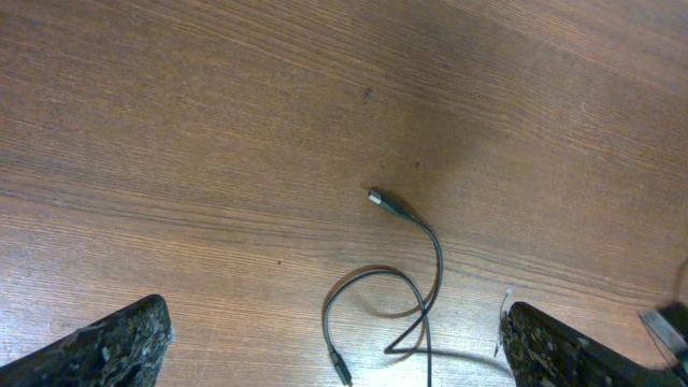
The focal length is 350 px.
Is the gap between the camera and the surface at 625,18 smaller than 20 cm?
nope
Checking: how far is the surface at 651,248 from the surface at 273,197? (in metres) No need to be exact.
0.49 m
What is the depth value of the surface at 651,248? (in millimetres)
456 mm
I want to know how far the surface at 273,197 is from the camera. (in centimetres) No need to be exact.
32 cm
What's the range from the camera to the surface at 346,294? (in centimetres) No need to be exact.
35 cm
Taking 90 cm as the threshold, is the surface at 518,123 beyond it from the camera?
nope
